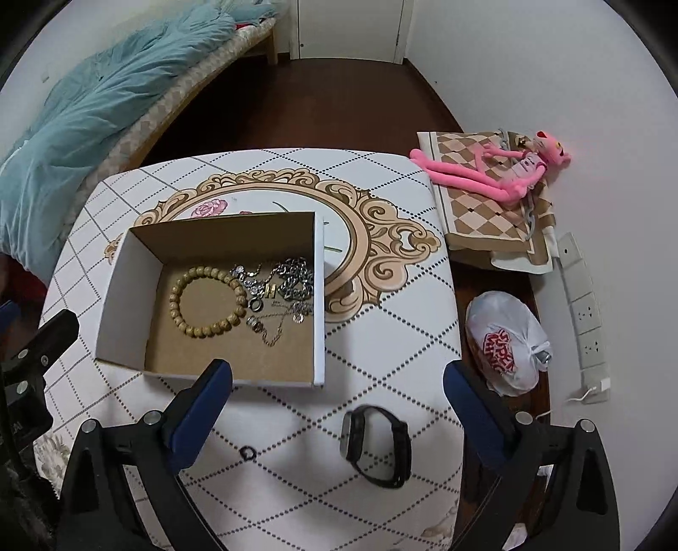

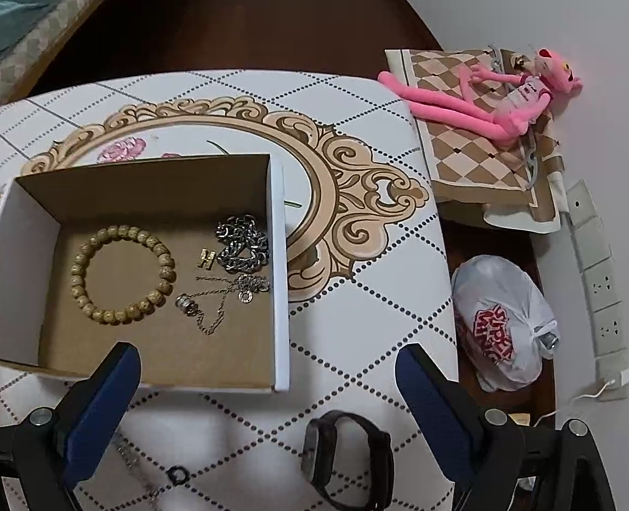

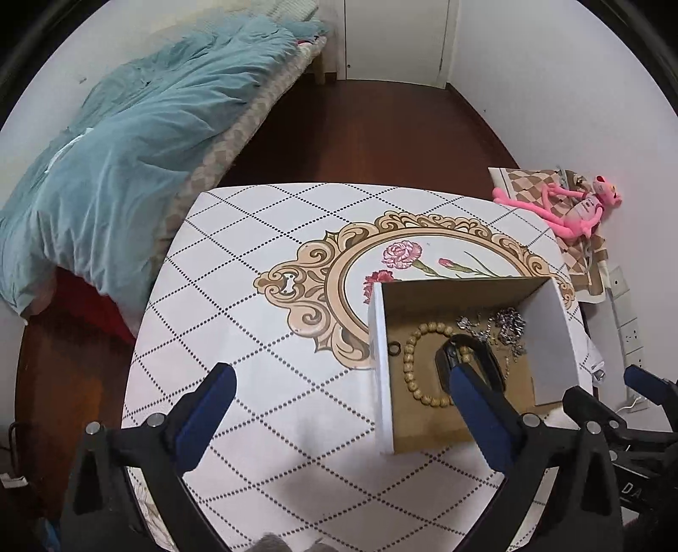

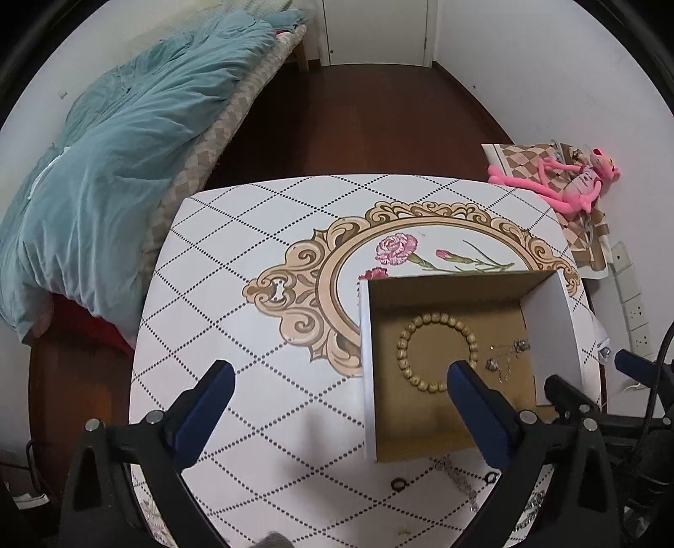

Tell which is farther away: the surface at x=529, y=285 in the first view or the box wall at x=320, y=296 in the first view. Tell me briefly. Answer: Probably the surface at x=529, y=285 in the first view.
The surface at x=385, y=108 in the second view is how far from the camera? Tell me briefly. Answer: Close to 30.0 centimeters.
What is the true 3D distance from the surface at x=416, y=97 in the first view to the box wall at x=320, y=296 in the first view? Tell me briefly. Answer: Estimated: 175.5 centimeters.
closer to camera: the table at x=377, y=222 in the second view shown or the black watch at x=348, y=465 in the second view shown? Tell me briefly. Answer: The black watch, by the look of it.
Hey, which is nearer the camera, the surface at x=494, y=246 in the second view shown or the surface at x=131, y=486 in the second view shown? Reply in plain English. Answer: The surface at x=131, y=486 in the second view shown, I think.
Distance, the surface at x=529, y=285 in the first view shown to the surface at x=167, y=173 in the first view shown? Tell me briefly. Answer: Straight line: 96.0 centimeters.
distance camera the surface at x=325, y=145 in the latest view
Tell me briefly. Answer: I'd say 104.9 centimeters.
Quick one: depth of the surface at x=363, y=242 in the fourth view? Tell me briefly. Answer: It's roughly 27.3 centimeters from the lens.
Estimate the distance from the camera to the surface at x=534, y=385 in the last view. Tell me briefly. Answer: Its depth is about 19.3 centimeters.
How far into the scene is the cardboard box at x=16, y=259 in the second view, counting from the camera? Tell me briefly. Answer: Depth: 15.2 centimeters.
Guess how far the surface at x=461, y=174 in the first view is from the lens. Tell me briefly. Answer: About 62.1 centimeters from the camera.
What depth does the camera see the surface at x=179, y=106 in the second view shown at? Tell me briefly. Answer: It's 27.2 centimeters away.
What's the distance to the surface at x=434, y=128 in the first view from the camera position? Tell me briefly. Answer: The depth is 113.4 centimeters.
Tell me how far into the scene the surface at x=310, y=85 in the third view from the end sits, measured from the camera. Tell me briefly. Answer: About 29.9 centimeters from the camera.
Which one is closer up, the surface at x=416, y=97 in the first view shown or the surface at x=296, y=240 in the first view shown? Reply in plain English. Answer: Going with the surface at x=296, y=240 in the first view shown.
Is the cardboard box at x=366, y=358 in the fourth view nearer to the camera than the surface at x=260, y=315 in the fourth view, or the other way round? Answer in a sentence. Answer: The cardboard box at x=366, y=358 in the fourth view is closer to the camera.
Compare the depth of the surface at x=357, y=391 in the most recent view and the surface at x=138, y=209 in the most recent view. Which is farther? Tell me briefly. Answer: The surface at x=138, y=209 in the most recent view.
